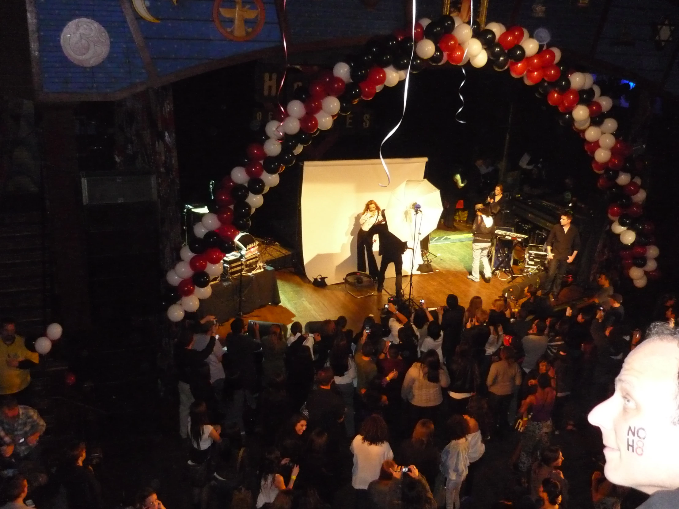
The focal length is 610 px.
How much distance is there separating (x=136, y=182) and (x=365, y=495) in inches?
146

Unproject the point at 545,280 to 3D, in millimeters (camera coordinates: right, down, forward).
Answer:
(3286, 414, 9781)

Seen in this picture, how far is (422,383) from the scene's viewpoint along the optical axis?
17.5 feet

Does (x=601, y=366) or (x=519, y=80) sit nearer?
(x=601, y=366)

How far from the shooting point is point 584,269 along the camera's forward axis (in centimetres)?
1020

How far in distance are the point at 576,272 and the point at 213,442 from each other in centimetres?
761

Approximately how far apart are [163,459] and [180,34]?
4.24 metres

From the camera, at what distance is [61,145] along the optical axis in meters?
6.16

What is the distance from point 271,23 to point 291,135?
1.16 meters

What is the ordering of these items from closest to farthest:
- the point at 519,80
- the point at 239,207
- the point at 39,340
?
the point at 39,340 → the point at 239,207 → the point at 519,80

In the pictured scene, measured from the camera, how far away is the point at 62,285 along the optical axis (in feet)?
21.2

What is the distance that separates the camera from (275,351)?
5.79m

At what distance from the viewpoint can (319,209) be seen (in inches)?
397

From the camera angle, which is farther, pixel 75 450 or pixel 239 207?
pixel 239 207

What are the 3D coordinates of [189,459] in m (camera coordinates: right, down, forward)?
(-1.18, 1.61, 4.81)

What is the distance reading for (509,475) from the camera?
5.81 meters

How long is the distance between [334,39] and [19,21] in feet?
14.1

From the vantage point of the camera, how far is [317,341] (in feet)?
20.0

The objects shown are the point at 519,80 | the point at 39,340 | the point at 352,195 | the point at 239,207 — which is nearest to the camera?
the point at 39,340

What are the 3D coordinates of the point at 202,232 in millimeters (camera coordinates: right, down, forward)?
(-1479, -237, 6621)

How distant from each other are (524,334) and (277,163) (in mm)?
3265

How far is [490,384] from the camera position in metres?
5.64

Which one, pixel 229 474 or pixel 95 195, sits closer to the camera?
pixel 229 474
